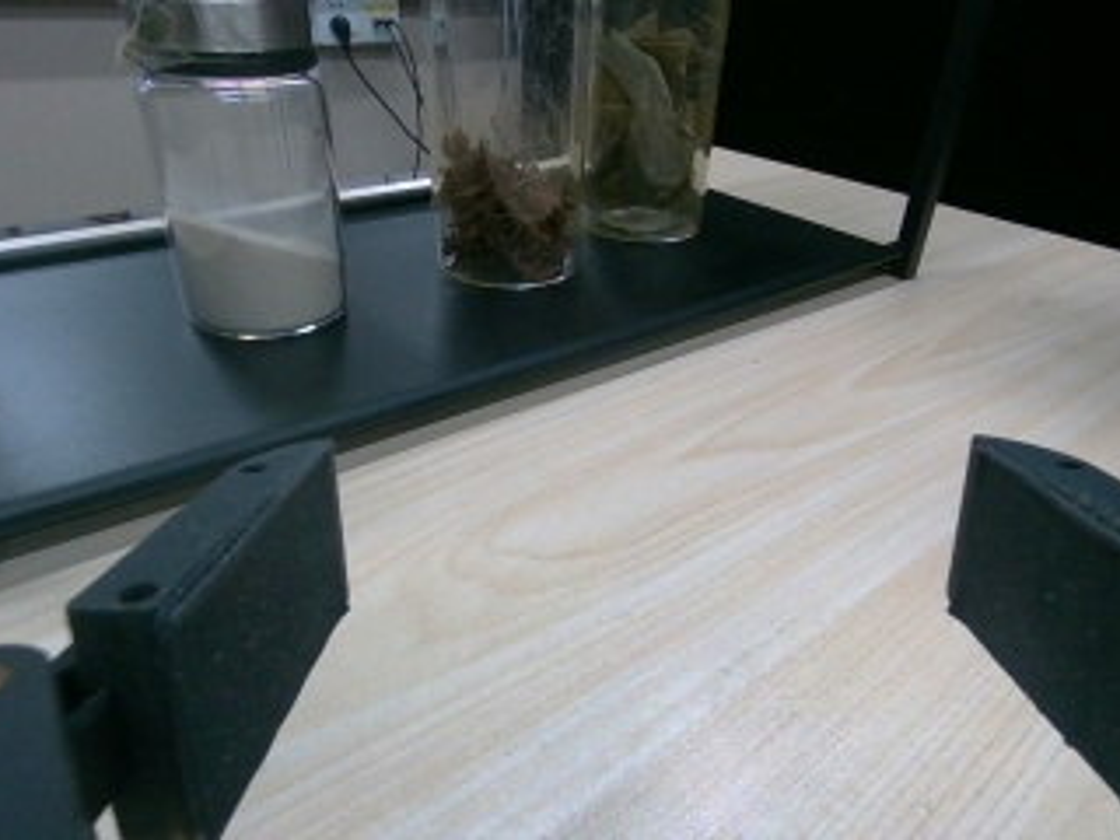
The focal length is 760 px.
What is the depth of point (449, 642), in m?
0.167
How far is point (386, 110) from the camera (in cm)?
158.6
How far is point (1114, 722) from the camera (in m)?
0.071
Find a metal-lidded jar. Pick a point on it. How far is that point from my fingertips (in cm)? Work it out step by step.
Where the fingertips would meet: at (656, 463), depth ≈ 11.2 cm
Metal-lidded jar: at (218, 50), depth ≈ 22.0 cm
Forward = object depth - fingertip depth = 22.0 - 11.2 = 10.8 cm
Right of the fingertips ≈ -11.8 cm
Down from the fingertips ≈ -11.5 cm
Total distance = √(forward² + right² + down²) = √(10.8² + (-11.8)² + (-11.5)²) = 19.7 cm
